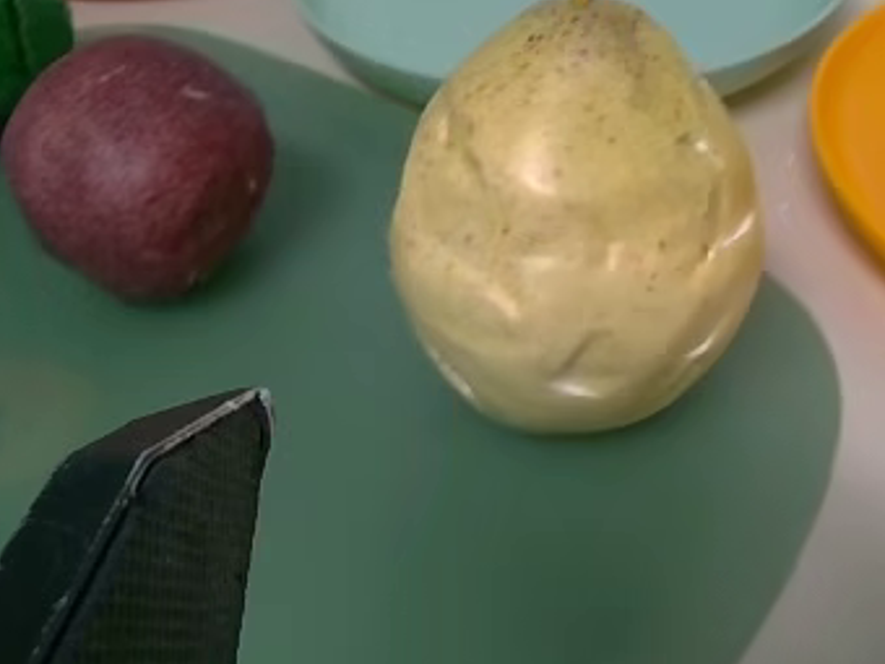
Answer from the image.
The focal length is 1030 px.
Hit the pale yellow pear sideways toward the nearest side edge of the frame. Which way is that, right or left?
=> Right.
With x increasing rightward, is the step dx from the pale yellow pear to the image centre positive?
=> No.
